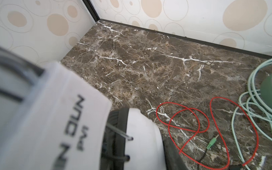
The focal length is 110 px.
What's the camera's distance to the small green jack plug at (212,141) (centimeters)? Round it. Format: JSON
=> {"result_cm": 29}
Has the spot at pixel (163,14) got more than 96 cm of space between it and the camera? Format: JSON
=> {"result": false}
Camera-to-spot at pixel (135,90) range (centimeters)? Round it. Format: JSON
=> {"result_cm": 43}
